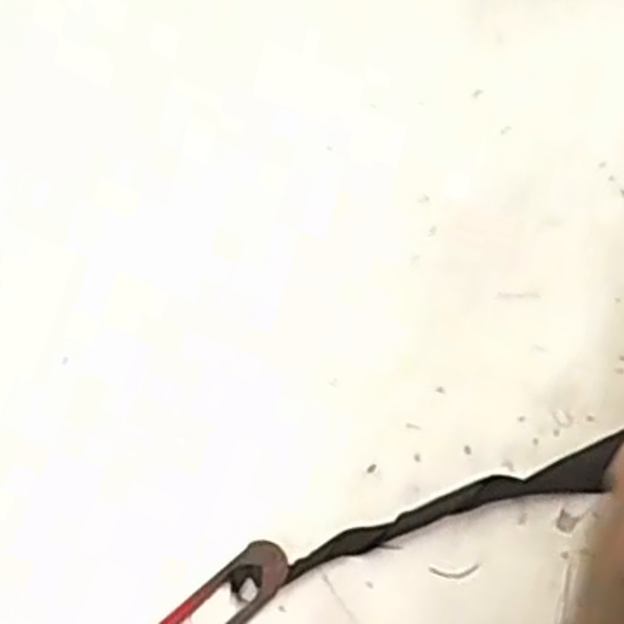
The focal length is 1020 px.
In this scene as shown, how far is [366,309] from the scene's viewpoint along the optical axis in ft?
1.25

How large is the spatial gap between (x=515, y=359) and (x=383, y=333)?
0.162 feet

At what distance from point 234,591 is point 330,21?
0.24 m

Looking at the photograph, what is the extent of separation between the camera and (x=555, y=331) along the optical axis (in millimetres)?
364

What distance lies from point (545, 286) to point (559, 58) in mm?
107

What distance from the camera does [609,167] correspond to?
0.39 meters

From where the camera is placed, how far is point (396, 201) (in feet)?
1.33

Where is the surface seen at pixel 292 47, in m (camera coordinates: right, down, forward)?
(-0.007, -0.112, 0.441)

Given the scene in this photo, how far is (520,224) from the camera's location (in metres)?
0.39

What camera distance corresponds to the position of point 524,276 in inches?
14.85

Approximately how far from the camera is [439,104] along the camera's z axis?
0.42m

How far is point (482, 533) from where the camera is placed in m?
0.33

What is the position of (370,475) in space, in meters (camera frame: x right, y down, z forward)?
(0.020, 0.056, 0.346)

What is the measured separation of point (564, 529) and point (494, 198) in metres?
0.13

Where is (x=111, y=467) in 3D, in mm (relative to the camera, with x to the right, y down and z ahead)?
(-74, 59, 392)

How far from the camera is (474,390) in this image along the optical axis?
35.8 cm
